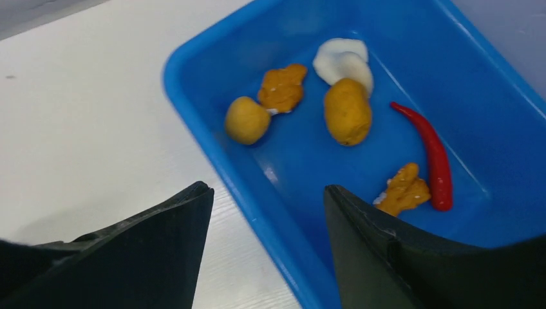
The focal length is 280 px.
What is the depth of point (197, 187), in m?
0.132
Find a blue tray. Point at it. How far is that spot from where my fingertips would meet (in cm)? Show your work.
Where the fingertips would meet: at (266, 187), depth: about 14.9 cm
Blue tray: at (440, 71), depth: about 33.6 cm
Forward = object depth - fingertip depth = 33.6 - 14.9 = 18.7 cm
Right of the fingertips: about 21.0 cm
Down from the fingertips: about -11.8 cm
Distance = sqrt(forward^2 + right^2 + down^2) = sqrt(18.7^2 + 21.0^2 + (-11.8)^2) = 30.5 cm
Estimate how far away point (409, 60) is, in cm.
36.8
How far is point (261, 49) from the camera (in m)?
0.358
